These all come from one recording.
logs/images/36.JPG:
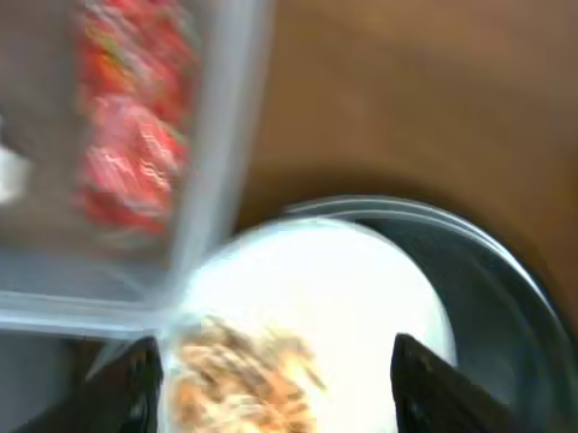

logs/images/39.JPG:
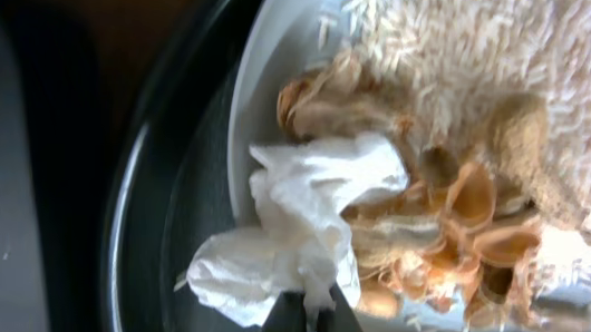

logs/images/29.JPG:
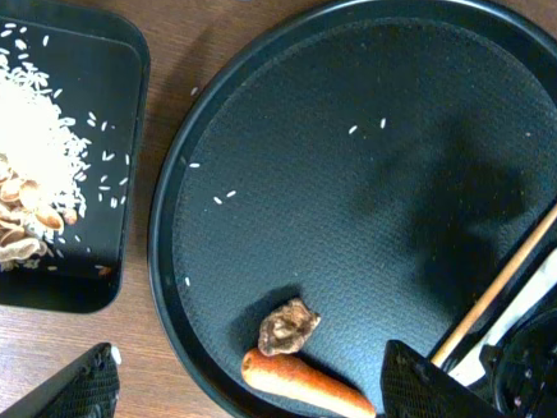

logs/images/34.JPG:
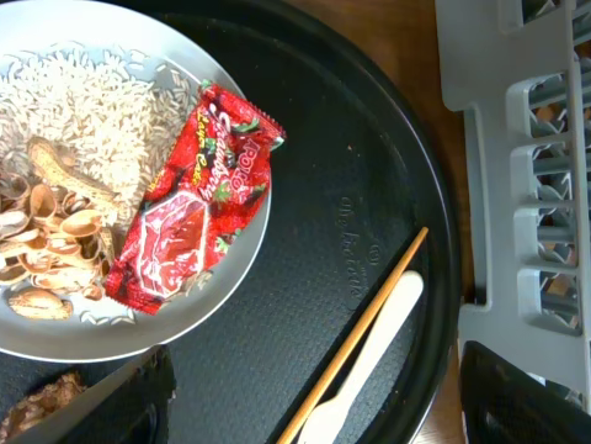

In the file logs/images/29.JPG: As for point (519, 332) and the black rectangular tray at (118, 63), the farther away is point (519, 332).
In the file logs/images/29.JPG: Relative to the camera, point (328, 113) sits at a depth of 30.0 cm.
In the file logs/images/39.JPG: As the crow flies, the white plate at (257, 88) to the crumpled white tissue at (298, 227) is 4.3 cm.
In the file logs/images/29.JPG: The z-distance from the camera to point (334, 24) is 28.5 cm.
